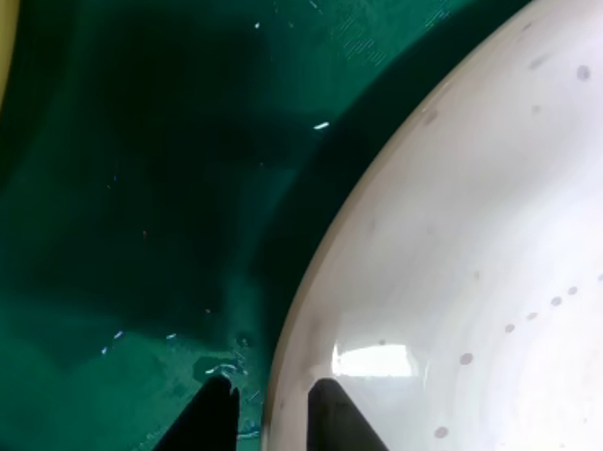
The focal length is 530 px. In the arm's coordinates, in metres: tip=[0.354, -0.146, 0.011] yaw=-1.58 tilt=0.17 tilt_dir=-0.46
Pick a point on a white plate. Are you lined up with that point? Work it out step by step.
White plate: at (564, 249)
Where the gripper would land: (264, 376)
Gap right in the image ≈ 0.056 m
Gap up in the image ≈ 0.027 m
Image right, in the arm's axes = (cos(yaw), sin(yaw)) = (cos(-1.58), sin(-1.58)) = (-0.009, -1.000)
Image up, in the arm's axes = (-sin(yaw), cos(yaw)) = (1.000, -0.009)
Move = gap right · image right + gap up · image up = 0.056 · (-0.009, -1.000) + 0.027 · (1.000, -0.009) = (0.026, -0.056) m
New position = tip + move = (0.354, -0.146) + (0.026, -0.056) = (0.380, -0.202) m
Length of the move = √(0.026² + (-0.056)²) = 0.062 m
Lined up (within 0.02 m)? 0.062 ≥ 0.02, so no
